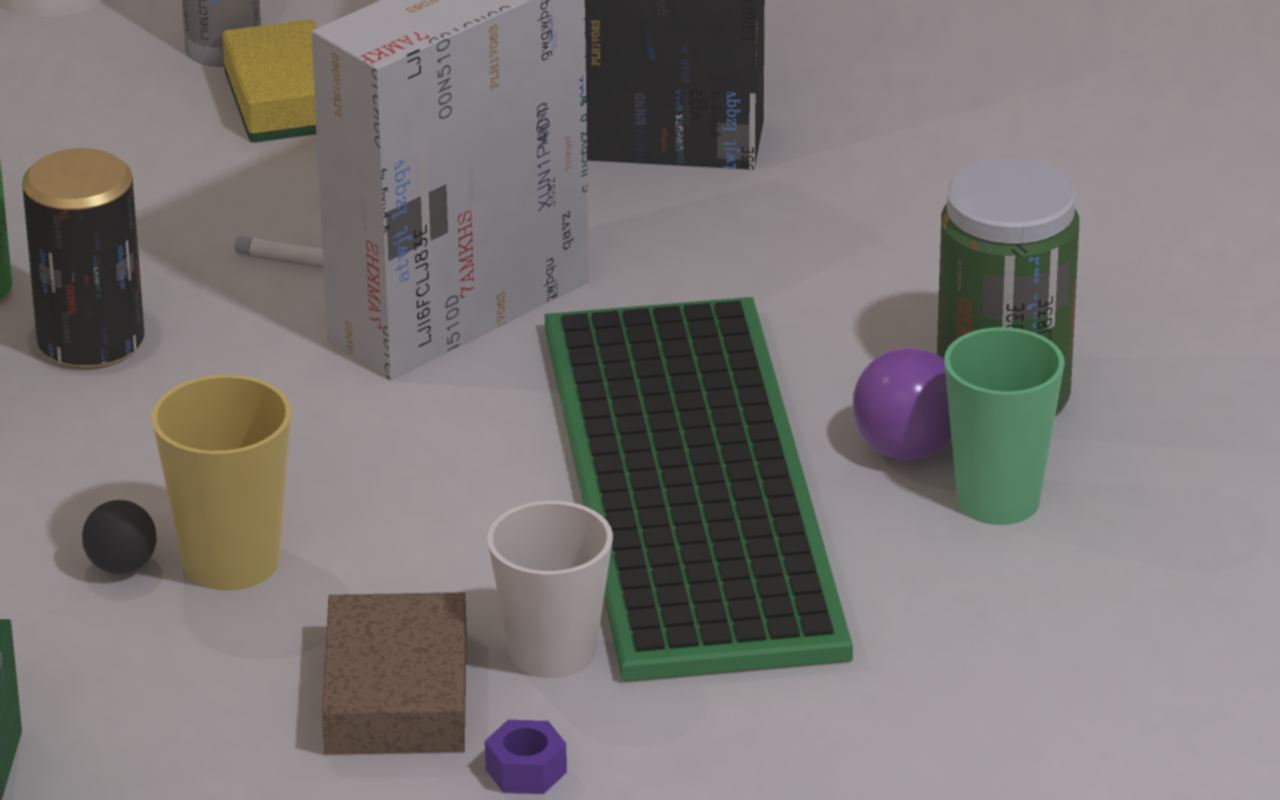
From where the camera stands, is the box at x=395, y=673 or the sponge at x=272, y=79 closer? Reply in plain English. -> Going with the box.
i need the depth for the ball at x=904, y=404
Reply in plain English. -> 9.4 feet, roughly.
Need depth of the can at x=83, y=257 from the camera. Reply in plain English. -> Approximately 9.7 feet.
